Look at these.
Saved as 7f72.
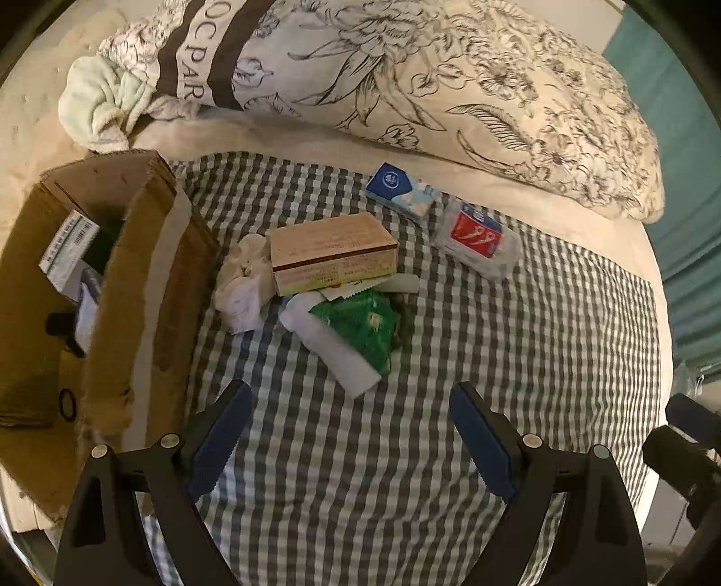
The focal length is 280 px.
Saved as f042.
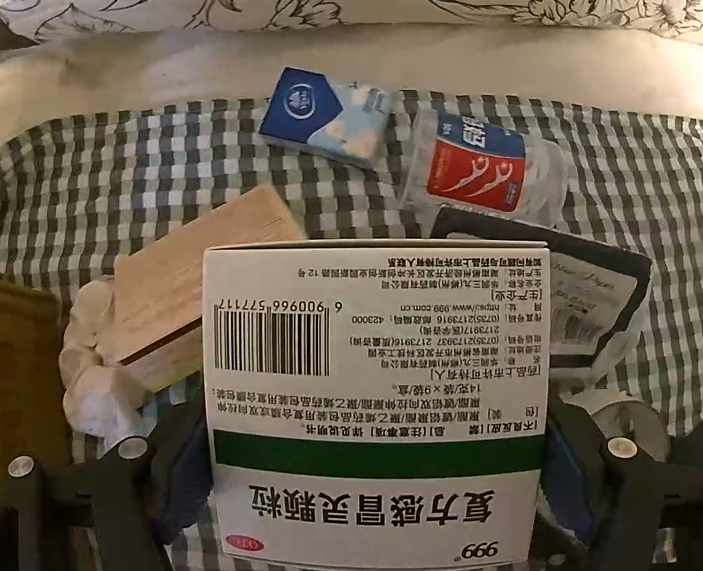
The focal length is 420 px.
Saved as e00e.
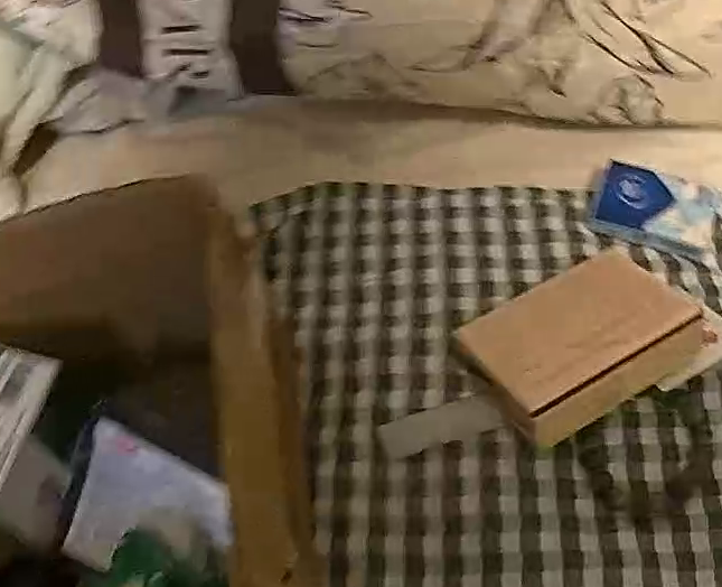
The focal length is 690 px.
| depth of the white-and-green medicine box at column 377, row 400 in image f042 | 8.7 cm. |
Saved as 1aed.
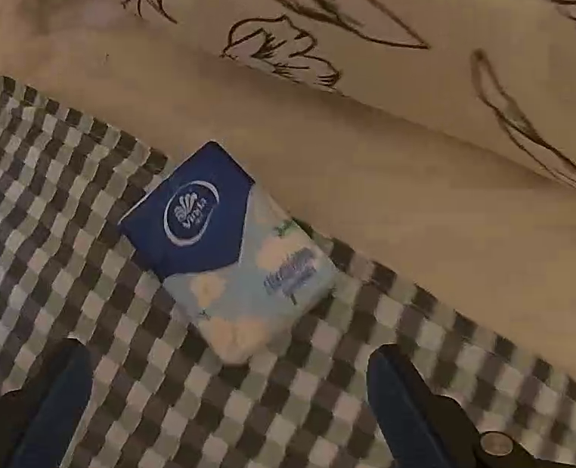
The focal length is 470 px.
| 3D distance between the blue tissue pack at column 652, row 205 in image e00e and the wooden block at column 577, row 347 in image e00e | 13.2 cm. |
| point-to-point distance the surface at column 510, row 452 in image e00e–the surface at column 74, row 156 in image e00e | 42.8 cm. |
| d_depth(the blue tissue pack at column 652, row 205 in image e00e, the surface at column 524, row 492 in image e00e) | 8.3 cm. |
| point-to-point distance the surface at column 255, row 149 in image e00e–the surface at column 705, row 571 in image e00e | 38.9 cm. |
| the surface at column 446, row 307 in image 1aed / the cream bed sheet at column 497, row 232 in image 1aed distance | 3.8 cm. |
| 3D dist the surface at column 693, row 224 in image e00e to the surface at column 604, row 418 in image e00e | 14.0 cm. |
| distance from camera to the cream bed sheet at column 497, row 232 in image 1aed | 17.7 cm. |
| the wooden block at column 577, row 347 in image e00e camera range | 30.9 cm. |
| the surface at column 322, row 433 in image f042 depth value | 8.9 cm. |
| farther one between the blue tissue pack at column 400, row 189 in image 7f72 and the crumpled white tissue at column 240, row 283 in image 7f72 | The blue tissue pack. |
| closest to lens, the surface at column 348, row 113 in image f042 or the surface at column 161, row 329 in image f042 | The surface at column 161, row 329 in image f042. |
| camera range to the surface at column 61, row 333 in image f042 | 20.9 cm. |
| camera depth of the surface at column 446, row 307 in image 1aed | 17.2 cm. |
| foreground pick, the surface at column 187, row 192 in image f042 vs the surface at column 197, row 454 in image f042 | The surface at column 197, row 454 in image f042. |
